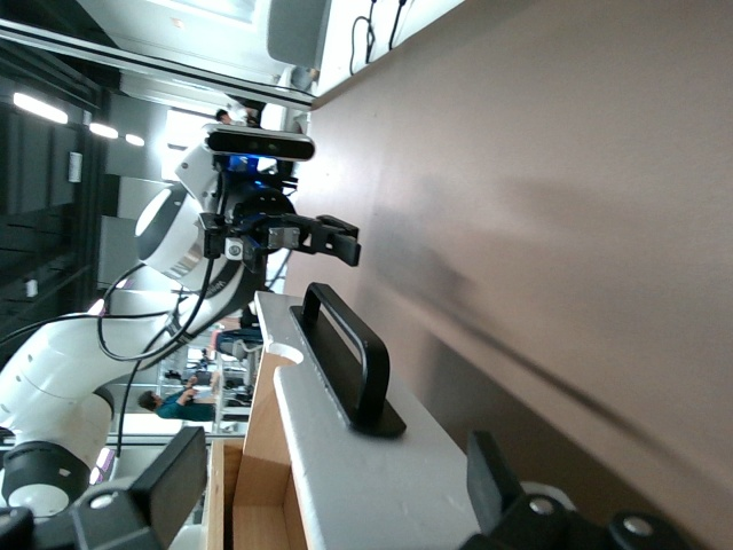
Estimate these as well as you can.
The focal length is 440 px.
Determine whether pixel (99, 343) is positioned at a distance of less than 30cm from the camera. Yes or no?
no
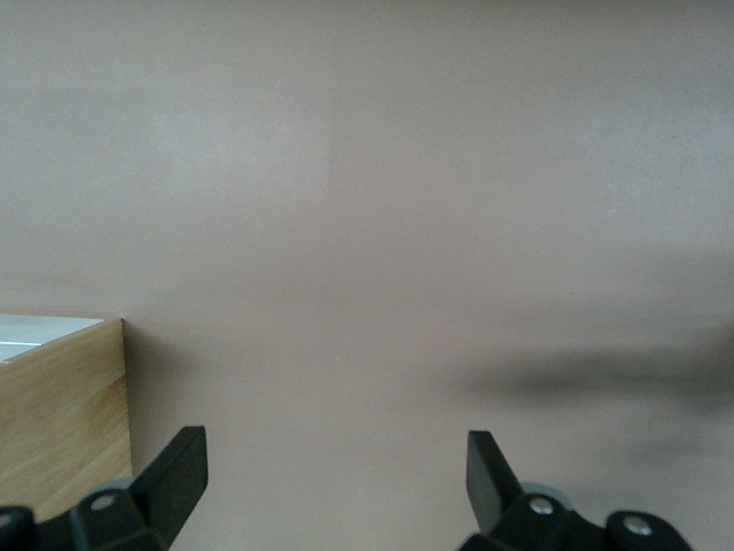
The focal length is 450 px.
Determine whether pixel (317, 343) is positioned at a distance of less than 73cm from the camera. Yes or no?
yes
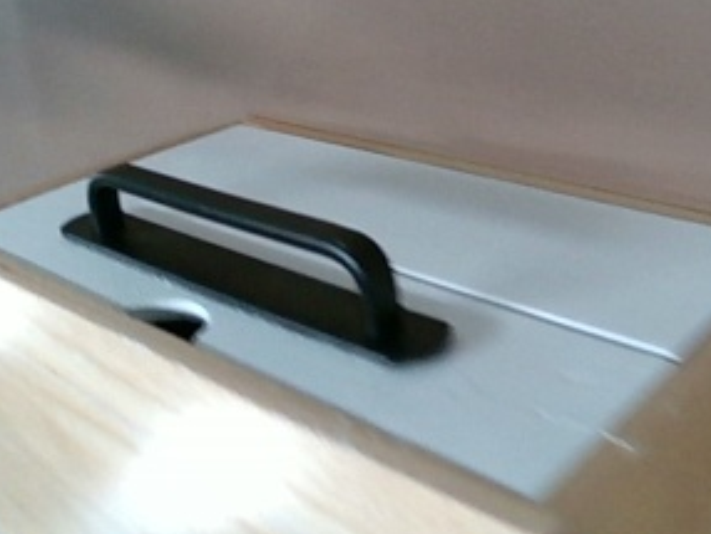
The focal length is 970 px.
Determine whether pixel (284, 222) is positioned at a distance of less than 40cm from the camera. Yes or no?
yes
